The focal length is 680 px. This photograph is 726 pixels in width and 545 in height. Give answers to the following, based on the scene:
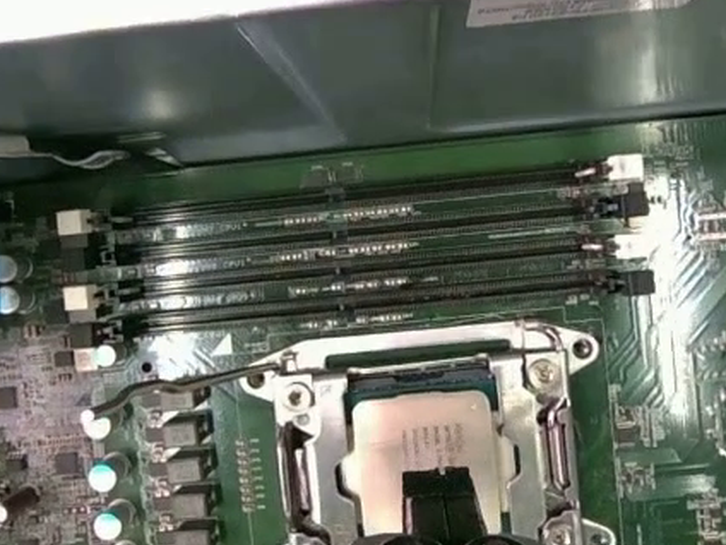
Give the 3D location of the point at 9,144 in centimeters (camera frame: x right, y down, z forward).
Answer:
(-8.0, -2.9, 15.6)

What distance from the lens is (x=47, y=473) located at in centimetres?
20.7

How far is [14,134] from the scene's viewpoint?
155 millimetres

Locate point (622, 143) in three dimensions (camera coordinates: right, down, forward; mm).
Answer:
(74, -37, 188)

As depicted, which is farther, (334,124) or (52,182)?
(52,182)

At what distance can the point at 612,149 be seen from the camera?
7.39 inches

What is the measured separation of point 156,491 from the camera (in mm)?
204

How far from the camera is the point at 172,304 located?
19.9 centimetres

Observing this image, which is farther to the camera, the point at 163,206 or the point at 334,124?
the point at 163,206

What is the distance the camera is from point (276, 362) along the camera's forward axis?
198 millimetres

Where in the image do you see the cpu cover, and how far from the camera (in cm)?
(305, 467), 19.4 cm

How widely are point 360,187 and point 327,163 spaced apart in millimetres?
12

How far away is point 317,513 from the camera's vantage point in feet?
0.637

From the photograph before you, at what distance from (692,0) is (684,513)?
6.21 inches

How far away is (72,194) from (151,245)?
0.028 m

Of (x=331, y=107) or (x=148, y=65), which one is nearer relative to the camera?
(x=148, y=65)

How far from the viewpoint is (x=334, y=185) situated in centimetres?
19.4

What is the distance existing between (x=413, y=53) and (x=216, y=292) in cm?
11.2

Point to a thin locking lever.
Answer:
(197, 376)
